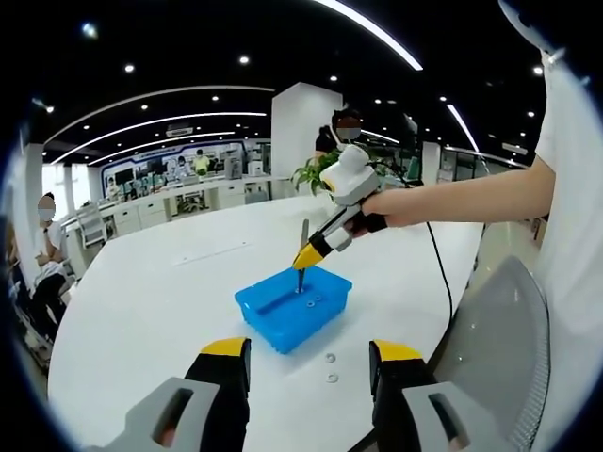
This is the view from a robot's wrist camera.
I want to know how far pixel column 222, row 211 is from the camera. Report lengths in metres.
1.018 m.
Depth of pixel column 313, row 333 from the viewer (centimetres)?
29.3 cm.
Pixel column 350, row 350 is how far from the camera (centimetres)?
26.1 cm.
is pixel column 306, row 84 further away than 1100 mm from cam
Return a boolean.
True
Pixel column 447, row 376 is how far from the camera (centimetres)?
19.2 cm.
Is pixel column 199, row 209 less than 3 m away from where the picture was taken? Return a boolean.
False
